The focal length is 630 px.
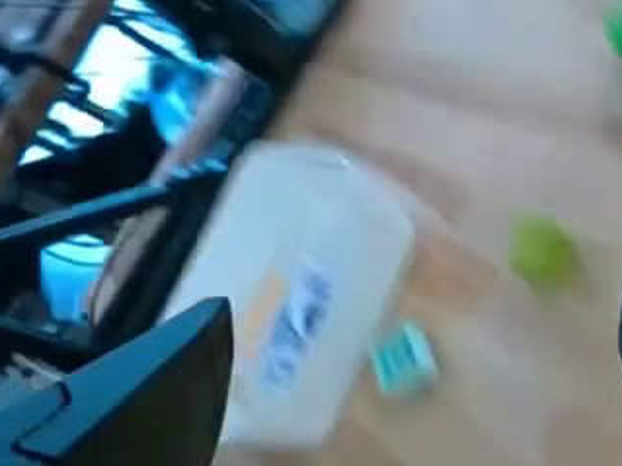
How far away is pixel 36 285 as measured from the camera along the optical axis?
6.206 feet

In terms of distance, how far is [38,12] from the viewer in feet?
5.193

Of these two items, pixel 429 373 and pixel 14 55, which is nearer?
pixel 429 373

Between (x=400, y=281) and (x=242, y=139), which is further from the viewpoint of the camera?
(x=242, y=139)

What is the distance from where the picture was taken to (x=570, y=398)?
32.5cm

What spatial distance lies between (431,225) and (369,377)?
11.4 cm

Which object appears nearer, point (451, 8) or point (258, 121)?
point (451, 8)

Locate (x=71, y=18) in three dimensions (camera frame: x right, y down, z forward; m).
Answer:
(-0.554, -0.500, 1.543)

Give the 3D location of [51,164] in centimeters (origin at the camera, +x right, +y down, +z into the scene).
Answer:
(-65.6, -17.5, 170.5)

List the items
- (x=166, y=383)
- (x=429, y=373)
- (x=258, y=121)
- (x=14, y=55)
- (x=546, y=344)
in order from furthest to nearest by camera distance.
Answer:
(x=14, y=55)
(x=258, y=121)
(x=429, y=373)
(x=546, y=344)
(x=166, y=383)

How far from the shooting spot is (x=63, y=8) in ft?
5.121

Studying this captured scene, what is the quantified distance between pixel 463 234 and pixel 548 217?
0.207 feet

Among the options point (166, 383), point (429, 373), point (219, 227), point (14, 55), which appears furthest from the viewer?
point (14, 55)

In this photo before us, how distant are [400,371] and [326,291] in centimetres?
8.2

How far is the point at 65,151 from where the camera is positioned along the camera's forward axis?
1.774m

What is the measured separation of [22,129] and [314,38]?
110.8cm

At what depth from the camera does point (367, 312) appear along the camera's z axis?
44.0 centimetres

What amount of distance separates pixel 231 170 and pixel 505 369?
0.367 meters

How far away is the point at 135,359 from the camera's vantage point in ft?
0.275

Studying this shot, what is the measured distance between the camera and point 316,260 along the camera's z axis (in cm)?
46.6

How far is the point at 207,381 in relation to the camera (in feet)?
0.311

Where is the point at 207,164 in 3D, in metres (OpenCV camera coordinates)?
(-0.100, -0.068, 0.647)
